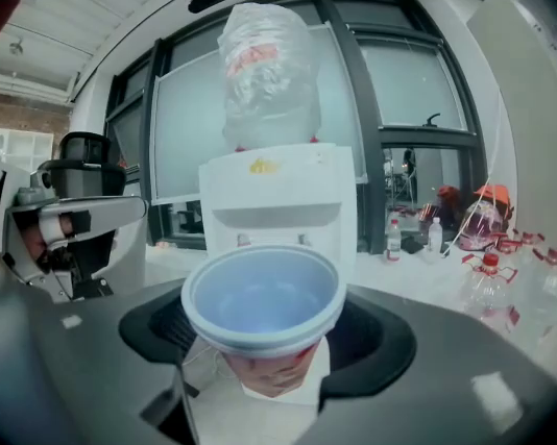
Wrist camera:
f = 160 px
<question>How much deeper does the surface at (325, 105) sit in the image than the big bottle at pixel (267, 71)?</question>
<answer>Roughly 553 millimetres</answer>
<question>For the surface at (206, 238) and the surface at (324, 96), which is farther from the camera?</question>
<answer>The surface at (324, 96)</answer>
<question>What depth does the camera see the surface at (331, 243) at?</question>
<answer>Roughly 303 millimetres</answer>
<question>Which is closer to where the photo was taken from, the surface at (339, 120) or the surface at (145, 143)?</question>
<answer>The surface at (339, 120)</answer>
